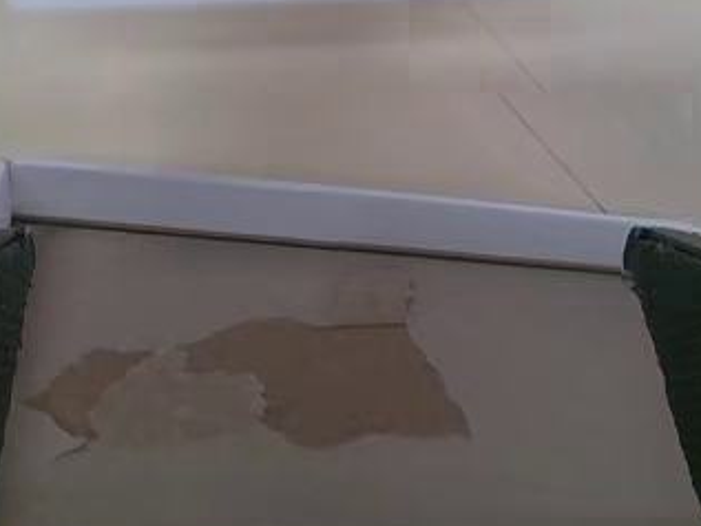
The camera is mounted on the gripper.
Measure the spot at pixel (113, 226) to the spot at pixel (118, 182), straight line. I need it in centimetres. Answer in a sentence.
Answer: The distance is about 1.2 cm.
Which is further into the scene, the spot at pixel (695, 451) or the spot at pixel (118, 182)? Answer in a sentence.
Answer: The more distant is the spot at pixel (118, 182).
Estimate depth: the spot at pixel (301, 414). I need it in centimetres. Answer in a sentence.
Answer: The depth is 18.9 cm.
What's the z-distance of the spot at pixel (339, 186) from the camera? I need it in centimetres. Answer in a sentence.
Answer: Its depth is about 23.6 cm.
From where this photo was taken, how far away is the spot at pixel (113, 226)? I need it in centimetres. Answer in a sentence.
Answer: It's roughly 21.0 cm from the lens.
